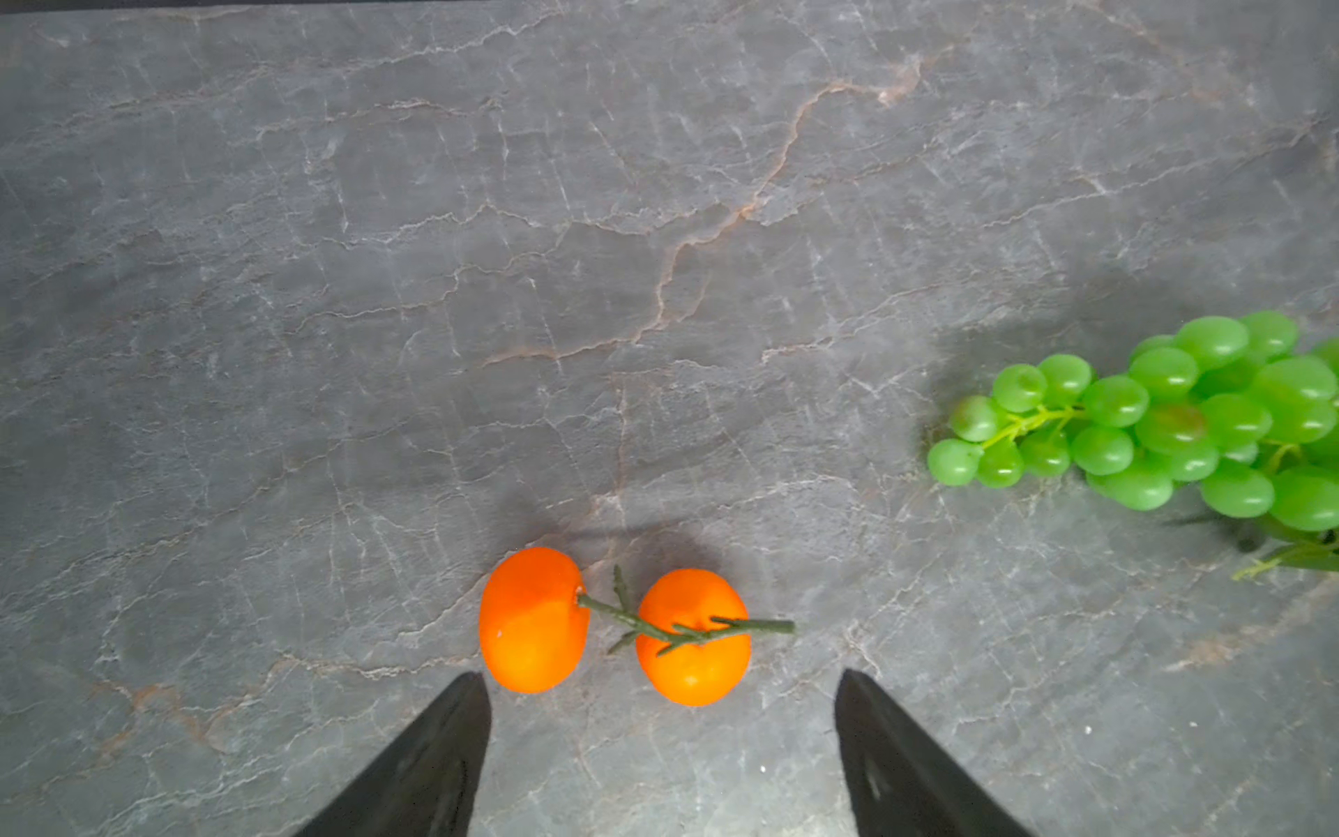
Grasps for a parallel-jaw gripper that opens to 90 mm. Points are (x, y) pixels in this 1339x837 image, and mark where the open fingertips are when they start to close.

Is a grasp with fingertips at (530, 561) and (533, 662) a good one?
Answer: No

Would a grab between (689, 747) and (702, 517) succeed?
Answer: Yes

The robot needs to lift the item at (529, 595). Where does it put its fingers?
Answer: [[546, 491], [596, 718]]

